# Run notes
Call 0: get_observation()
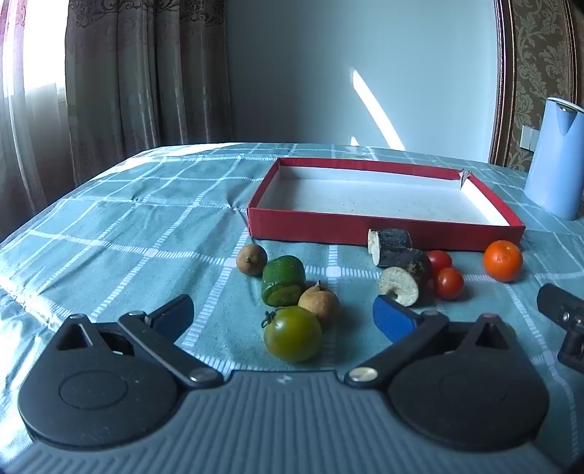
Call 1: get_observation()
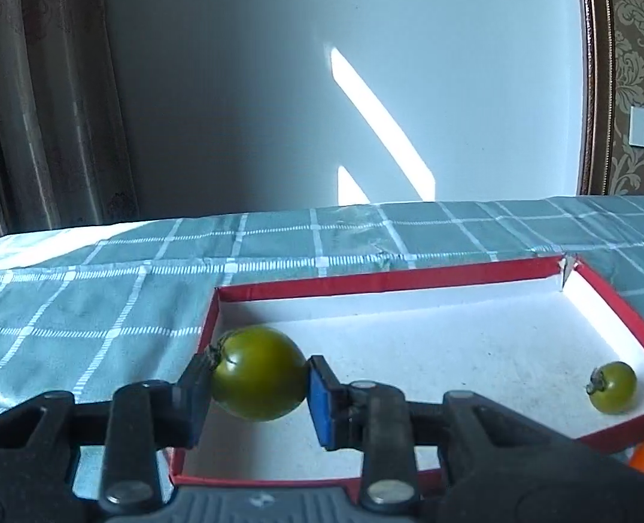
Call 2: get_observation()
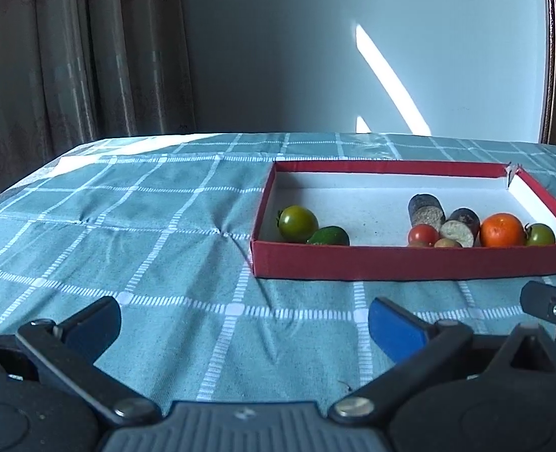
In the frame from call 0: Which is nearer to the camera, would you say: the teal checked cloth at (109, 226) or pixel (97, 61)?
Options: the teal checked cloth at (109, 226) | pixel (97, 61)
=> the teal checked cloth at (109, 226)
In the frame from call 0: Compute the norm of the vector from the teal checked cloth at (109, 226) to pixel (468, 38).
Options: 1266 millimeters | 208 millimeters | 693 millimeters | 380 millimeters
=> 1266 millimeters
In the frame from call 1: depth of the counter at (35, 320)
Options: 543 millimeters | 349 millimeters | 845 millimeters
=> 349 millimeters
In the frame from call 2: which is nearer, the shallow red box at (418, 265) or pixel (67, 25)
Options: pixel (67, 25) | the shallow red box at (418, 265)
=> the shallow red box at (418, 265)
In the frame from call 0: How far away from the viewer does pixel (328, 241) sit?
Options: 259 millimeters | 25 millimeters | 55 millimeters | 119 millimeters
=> 259 millimeters
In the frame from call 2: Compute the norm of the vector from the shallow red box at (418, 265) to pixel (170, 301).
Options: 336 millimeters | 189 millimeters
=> 189 millimeters
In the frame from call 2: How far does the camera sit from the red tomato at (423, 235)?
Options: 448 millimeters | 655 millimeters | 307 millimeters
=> 307 millimeters
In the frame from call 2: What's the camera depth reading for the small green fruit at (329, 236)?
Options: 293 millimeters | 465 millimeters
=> 293 millimeters
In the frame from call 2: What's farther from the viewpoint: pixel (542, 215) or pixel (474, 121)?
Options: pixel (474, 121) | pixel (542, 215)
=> pixel (474, 121)
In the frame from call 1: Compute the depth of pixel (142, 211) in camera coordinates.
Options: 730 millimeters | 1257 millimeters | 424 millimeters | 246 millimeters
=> 1257 millimeters
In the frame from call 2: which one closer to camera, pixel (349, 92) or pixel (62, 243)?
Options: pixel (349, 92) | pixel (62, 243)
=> pixel (62, 243)
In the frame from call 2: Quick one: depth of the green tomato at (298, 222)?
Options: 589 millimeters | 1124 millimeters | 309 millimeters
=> 309 millimeters
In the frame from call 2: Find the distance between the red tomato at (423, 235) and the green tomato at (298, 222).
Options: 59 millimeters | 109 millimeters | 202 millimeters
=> 109 millimeters
